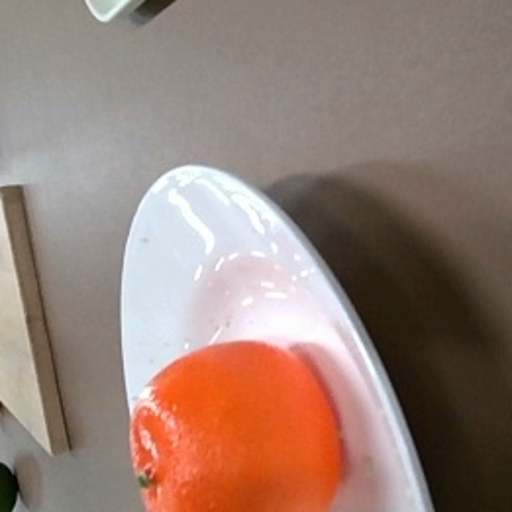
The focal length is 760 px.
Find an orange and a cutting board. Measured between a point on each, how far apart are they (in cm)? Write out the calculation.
Orange: pixel (234, 428), depth ≈ 23.1 cm
Cutting board: pixel (20, 361), depth ≈ 71.9 cm
Difference in the image plane ≈ 28.1 cm
Depth difference = 71.9 − 23.1 = 48.8 cm
Straight-line distance = √(difference in the image plane² + depth difference²) = √(28.1² + 48.8²) = 56.3 cm
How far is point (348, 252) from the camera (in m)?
0.24
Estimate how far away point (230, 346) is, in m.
0.25
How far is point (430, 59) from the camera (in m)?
0.19
